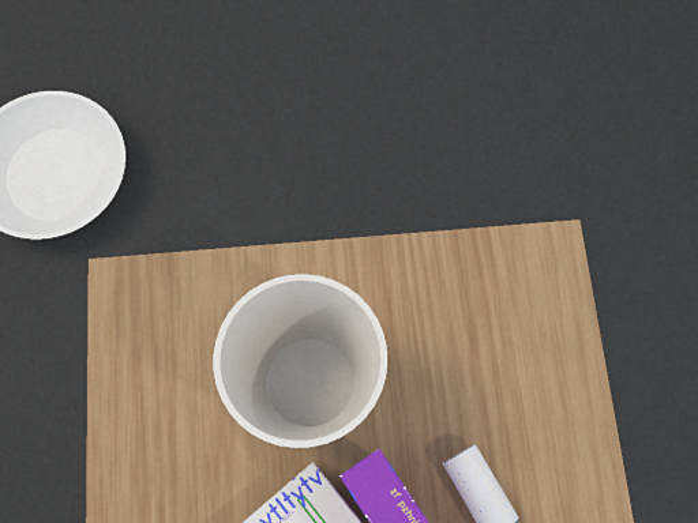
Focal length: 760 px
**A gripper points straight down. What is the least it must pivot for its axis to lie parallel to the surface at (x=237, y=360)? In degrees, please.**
7

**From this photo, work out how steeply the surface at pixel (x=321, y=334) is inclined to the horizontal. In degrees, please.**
82

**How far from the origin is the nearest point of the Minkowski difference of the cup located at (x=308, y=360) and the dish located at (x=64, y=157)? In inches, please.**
5

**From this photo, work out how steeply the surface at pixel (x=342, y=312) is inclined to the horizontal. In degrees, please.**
83

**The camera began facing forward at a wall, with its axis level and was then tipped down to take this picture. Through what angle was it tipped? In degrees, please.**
74

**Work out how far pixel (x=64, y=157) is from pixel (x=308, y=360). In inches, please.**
8

